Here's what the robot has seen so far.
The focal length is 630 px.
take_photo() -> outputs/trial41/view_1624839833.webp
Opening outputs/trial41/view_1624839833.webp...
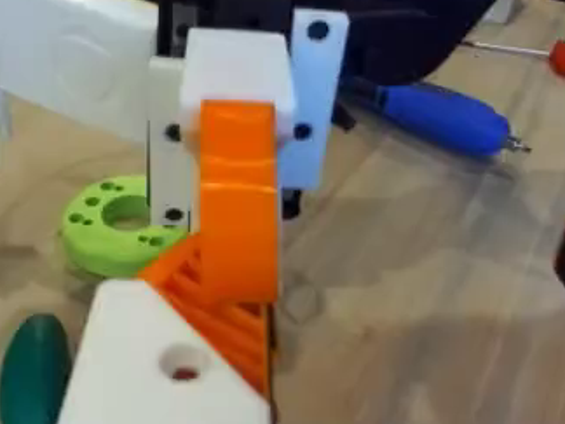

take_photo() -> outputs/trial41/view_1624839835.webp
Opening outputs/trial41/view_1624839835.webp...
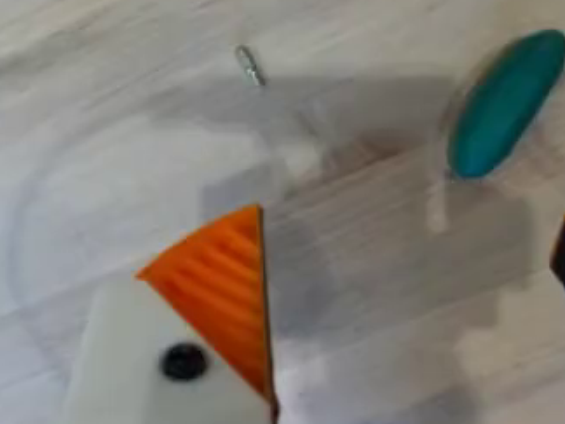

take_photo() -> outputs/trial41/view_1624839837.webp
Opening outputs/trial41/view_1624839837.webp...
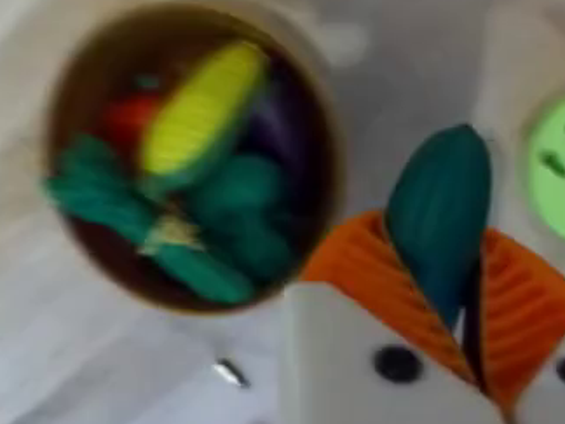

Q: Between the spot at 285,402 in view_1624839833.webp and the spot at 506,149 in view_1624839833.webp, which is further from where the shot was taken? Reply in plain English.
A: The spot at 506,149 in view_1624839833.webp is the more distant one.
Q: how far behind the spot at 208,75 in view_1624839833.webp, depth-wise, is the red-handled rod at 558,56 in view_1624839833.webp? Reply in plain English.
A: Around 514 mm, I think.
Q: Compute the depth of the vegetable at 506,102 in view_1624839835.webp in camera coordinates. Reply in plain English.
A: 332 mm from the camera.
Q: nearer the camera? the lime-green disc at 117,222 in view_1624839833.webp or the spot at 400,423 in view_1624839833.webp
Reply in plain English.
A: The spot at 400,423 in view_1624839833.webp is closest.
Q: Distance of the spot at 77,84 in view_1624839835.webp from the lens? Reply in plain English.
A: The camera is 363 mm from the spot at 77,84 in view_1624839835.webp.
